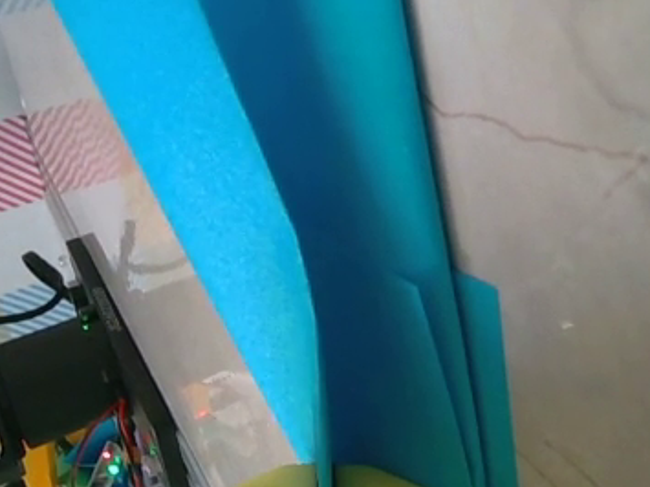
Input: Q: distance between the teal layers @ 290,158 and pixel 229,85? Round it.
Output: Taking depth into account, the teal layers @ 290,158 and pixel 229,85 are 1 cm apart.
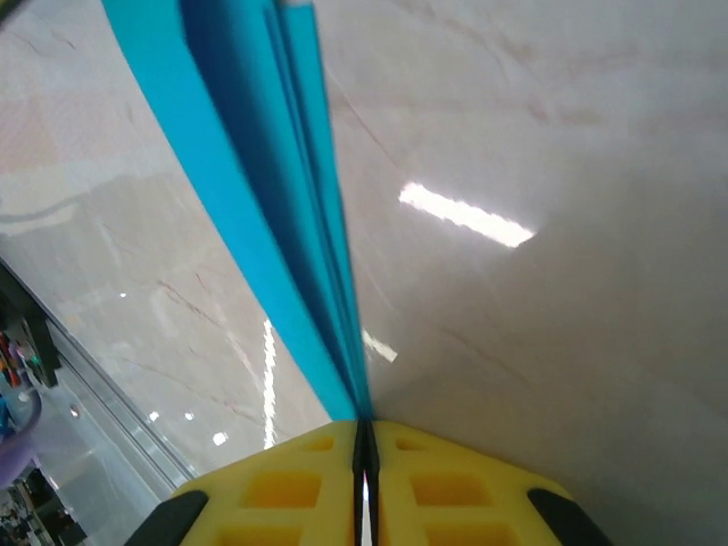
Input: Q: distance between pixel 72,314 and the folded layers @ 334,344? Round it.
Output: Taking depth into account, pixel 72,314 and the folded layers @ 334,344 are 20 cm apart.
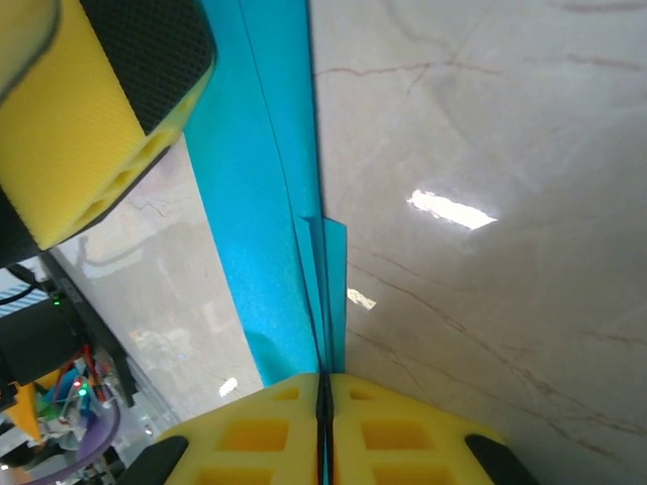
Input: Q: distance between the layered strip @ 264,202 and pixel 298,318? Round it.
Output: Taking depth into account, the layered strip @ 264,202 and pixel 298,318 are 3 cm apart.
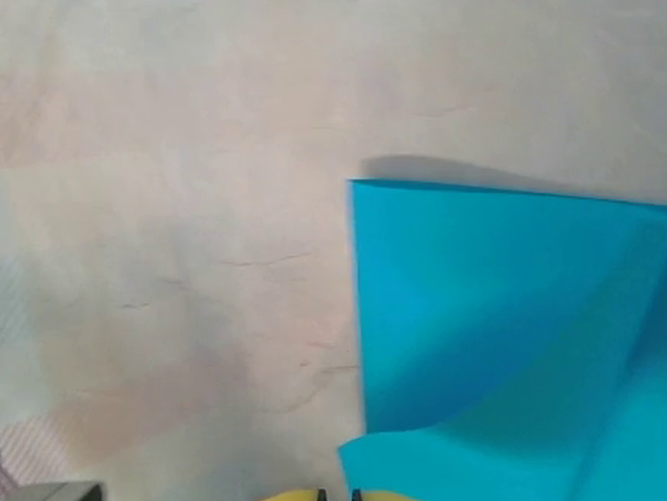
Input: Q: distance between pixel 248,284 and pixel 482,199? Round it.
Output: Taking depth into account, pixel 248,284 and pixel 482,199 are 9 cm apart.
